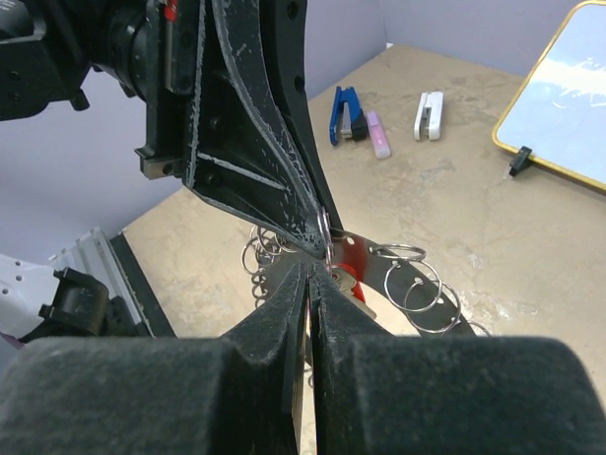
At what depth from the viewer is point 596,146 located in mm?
462

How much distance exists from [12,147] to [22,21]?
46.7cm

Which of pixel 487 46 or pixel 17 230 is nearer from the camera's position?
pixel 17 230

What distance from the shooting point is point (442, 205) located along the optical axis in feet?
1.755

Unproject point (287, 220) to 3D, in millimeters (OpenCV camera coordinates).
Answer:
(-7, -3, 182)

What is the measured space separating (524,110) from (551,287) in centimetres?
25.3

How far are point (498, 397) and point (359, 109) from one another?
27.89 inches

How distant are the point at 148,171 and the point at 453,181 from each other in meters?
0.471

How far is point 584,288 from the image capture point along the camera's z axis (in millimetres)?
406

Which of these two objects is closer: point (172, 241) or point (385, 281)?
point (385, 281)

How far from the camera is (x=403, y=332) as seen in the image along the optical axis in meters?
0.434

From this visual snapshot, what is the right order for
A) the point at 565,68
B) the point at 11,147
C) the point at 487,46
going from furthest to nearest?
the point at 487,46 → the point at 11,147 → the point at 565,68

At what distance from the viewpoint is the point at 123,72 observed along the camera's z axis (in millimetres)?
210

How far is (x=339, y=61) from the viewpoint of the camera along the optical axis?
845mm

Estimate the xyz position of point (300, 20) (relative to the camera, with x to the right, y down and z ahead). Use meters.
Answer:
(-0.001, -0.097, 0.181)

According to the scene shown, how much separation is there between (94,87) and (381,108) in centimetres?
48.8

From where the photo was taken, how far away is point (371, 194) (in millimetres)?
588

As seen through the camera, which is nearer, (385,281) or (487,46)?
(385,281)

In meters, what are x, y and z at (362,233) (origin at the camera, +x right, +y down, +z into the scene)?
(0.083, 0.009, 0.543)

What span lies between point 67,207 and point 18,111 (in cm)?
50.8

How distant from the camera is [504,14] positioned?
63.1 cm

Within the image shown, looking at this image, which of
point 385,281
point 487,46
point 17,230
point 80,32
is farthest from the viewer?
point 487,46

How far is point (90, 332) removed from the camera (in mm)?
421
